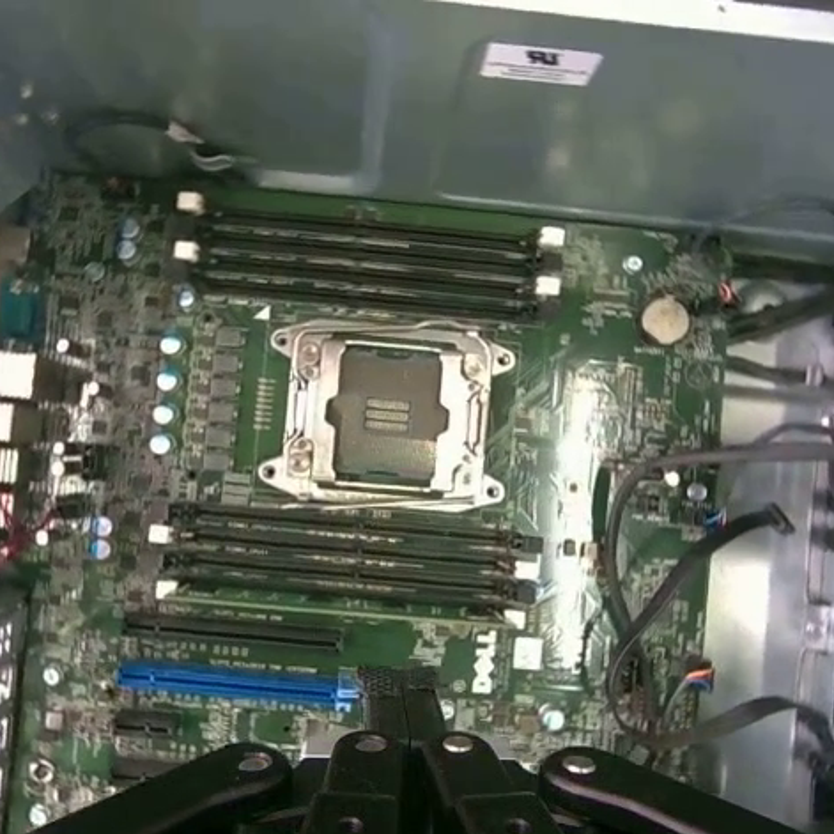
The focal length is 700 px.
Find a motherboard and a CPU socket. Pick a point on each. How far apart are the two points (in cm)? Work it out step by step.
Motherboard: pixel (337, 450), depth ≈ 29.5 cm
CPU socket: pixel (388, 399), depth ≈ 29.7 cm
Gap across the image ≈ 3.1 cm
Depth gap = 29.7 - 29.5 = 0.2 cm
Total distance = sqrt(gap across the image^2 + depth gap^2) = sqrt(3.1^2 + 0.2^2) = 3.1 cm
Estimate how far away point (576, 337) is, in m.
0.301
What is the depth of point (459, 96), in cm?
21.4
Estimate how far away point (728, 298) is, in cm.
28.6
